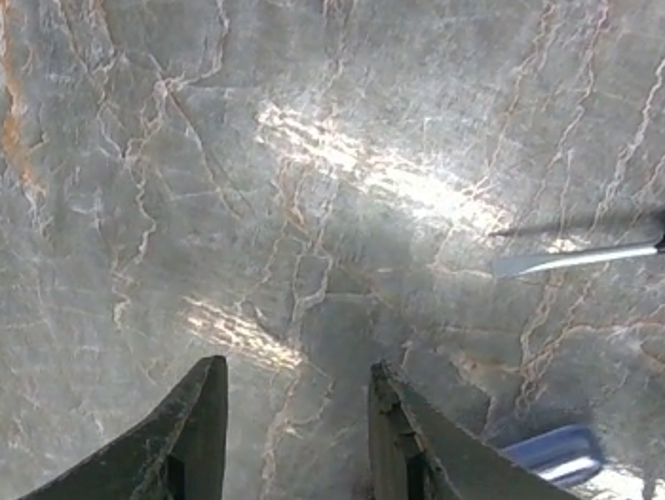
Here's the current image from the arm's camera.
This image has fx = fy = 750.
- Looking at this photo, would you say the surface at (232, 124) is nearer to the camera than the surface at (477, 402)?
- yes
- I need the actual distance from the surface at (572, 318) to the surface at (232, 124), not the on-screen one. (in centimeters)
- approx. 12.2 cm
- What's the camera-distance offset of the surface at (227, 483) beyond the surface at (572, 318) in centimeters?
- approx. 6.4 cm
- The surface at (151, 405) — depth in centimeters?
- approx. 28.2 cm
